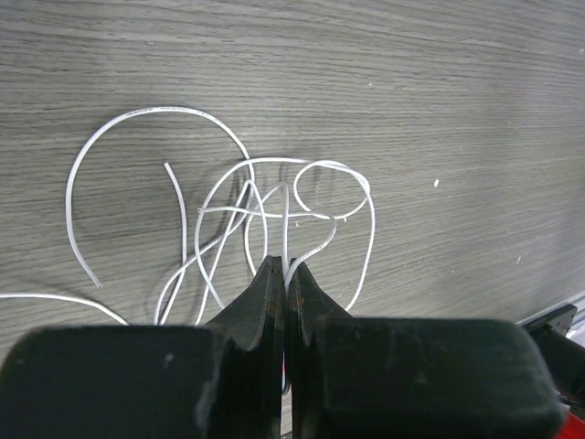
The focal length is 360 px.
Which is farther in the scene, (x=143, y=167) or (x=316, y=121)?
(x=316, y=121)

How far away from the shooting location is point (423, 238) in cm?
26.7

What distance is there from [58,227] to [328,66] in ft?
0.46

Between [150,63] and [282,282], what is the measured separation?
0.322 ft

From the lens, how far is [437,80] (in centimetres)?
21.6

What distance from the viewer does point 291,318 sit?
0.08 metres

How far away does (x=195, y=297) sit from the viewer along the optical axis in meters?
0.18

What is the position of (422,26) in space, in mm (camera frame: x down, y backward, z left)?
(-107, -196, -71)

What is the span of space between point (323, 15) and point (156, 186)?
10.9 cm

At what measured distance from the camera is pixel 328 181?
0.20m

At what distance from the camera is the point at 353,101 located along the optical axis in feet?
0.62

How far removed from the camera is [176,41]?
138mm

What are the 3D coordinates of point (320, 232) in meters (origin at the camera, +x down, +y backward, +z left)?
(0.007, -0.213, -0.016)

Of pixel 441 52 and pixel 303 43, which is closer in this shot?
pixel 303 43

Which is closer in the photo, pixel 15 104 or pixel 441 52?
pixel 15 104

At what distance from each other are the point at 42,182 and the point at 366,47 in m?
0.16

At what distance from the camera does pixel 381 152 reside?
8.44 inches
